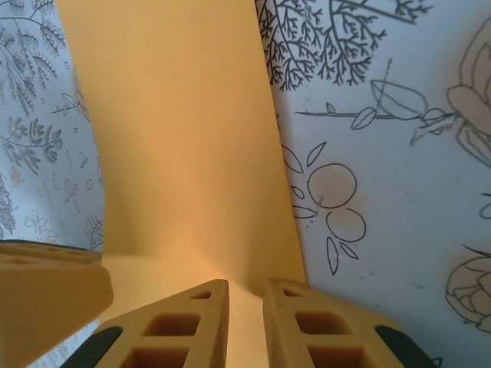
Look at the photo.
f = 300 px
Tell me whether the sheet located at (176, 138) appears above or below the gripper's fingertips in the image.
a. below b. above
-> b. above
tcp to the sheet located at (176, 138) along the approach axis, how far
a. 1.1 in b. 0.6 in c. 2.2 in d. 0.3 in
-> a. 1.1 in
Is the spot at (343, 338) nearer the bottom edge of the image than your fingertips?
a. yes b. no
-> a. yes
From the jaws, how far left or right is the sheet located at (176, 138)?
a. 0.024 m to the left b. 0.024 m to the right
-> a. 0.024 m to the left
